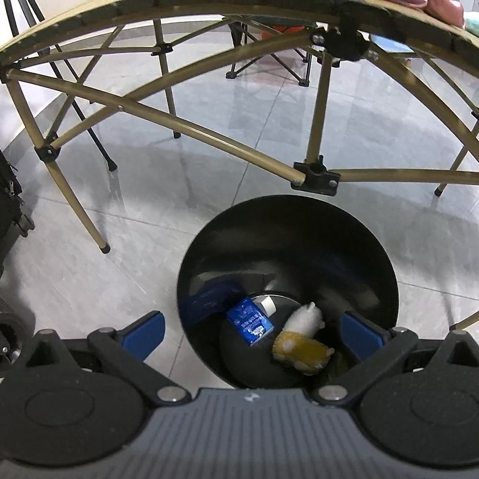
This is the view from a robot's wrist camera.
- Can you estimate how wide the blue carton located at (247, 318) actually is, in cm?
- 7.6 centimeters
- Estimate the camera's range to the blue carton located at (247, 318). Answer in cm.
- 48.2 centimeters
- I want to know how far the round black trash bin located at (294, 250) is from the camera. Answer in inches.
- 15.4 inches
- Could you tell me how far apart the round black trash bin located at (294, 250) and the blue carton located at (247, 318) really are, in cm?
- 16.8 centimeters
